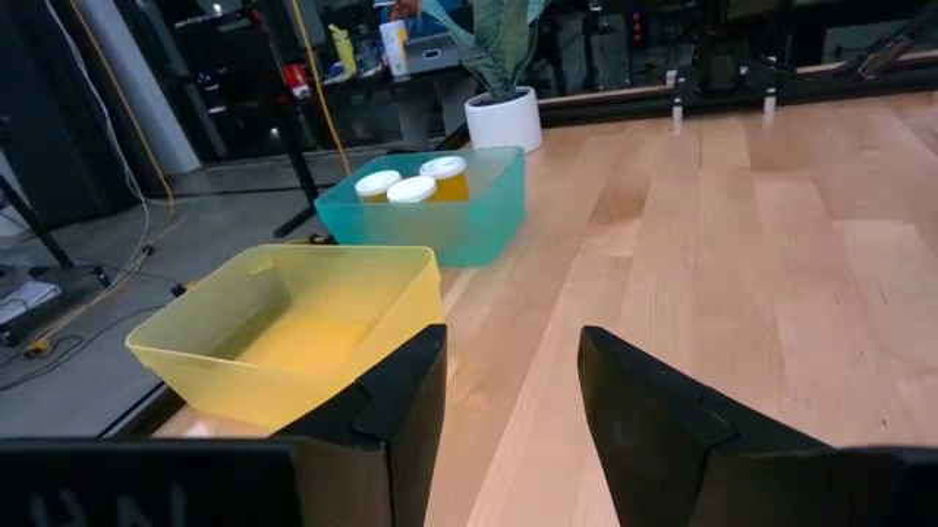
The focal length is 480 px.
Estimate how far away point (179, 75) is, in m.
3.651
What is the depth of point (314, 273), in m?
0.377
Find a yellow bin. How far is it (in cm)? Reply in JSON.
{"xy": [286, 330], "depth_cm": 39.8}
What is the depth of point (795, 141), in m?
0.496
